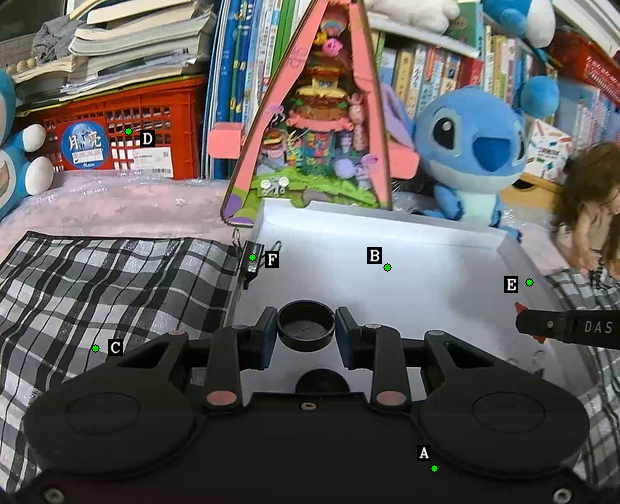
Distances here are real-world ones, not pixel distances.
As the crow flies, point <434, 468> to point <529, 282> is 31.0 cm.
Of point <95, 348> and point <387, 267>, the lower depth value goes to point <95, 348>.
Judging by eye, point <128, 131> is 31.2 cm from the camera.
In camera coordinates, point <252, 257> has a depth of 21.2 cm.
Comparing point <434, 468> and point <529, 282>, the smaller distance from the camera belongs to point <434, 468>.
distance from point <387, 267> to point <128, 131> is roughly 36.2 cm
